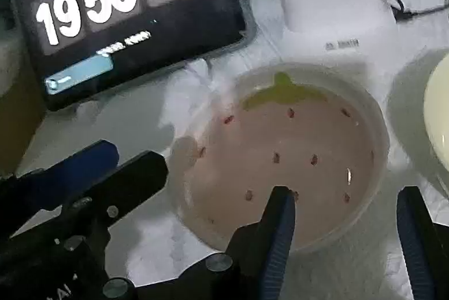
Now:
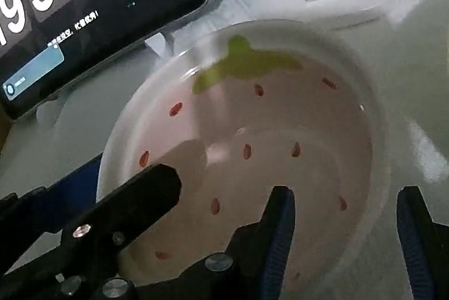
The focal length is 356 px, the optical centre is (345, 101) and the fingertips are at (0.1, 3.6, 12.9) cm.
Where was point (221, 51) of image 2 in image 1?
[267, 82]
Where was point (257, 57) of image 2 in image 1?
[295, 89]
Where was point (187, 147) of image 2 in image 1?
[232, 149]
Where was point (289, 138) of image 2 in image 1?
[310, 150]
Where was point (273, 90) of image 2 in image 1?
[302, 114]
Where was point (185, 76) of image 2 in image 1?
[237, 96]
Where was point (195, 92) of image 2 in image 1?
[245, 109]
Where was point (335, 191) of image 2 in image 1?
[342, 190]
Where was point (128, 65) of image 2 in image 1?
[170, 81]
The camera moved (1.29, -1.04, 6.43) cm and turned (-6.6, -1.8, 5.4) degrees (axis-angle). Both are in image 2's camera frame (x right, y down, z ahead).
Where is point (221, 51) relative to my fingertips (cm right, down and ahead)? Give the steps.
In image 1: (267, 82)
Lens distortion: too large to triangulate
Depth ≈ 15.3 cm
Right of the camera ≈ -5.6 cm
Down from the camera ≈ -2.2 cm
Offset = (right, down, depth) - fingertips = (-5.6, -2.2, 15.3) - (0.1, 3.6, 12.9) = (-5.7, -5.8, 2.4) cm
If I closed now, would that point be between the fingertips? no
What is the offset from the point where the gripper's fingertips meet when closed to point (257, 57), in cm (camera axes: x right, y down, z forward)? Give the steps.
In image 1: (295, 89)
Lens distortion: small
Corrected for the turn = (295, 89) rotated by (6.6, 1.8, -5.4) degrees = (303, 52)
Parallax in x = 303 - 257 = 46 px
Pixels from centre = 303 - 345 = -42 px
Depth = (focal length · move right - pixels from centre · move ahead) / parallax = (356 · 1.29 - (-42) · 6.43) / 46 = (459.24 - (-270.06)) / 46 = 729.3 / 46 = 15.9 cm
Right of the camera = (x - centre x) · depth / focal length = (257 - 345) · 15.9 / 356 = -3.9 cm
Down from the camera = (y - centre y) · depth / focal length = (57 - 101) · 15.9 / 356 = -2.0 cm
Offset = (right, down, depth) - fingertips = (-3.9, -2.0, 15.9) - (0.1, 3.6, 12.9) = (-4.0, -5.6, 3.0) cm
If I closed now, would that point be between the fingertips? no
